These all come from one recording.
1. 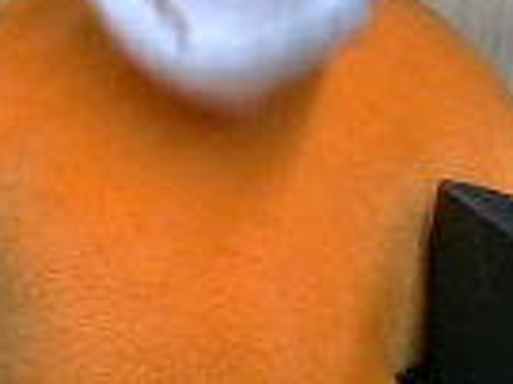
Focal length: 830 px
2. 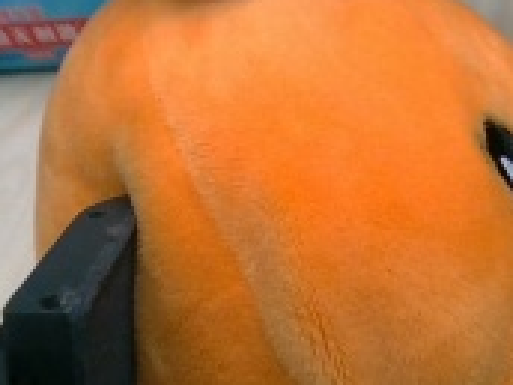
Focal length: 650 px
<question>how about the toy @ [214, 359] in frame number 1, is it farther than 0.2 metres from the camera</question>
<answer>no</answer>
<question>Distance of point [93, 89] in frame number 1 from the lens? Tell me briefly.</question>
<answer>Around 0.091 metres.</answer>
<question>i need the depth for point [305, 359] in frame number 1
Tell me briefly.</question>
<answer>The depth is 0.100 metres.</answer>
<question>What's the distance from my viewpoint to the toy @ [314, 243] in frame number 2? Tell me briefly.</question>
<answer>It's 0.073 metres away.</answer>
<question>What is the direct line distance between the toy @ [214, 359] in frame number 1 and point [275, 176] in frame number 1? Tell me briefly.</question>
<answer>Looks like 0.025 metres.</answer>
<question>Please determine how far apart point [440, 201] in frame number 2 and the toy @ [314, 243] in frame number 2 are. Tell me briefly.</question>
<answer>roughly 0.016 metres</answer>
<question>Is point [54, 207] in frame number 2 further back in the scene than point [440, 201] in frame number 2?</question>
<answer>yes</answer>
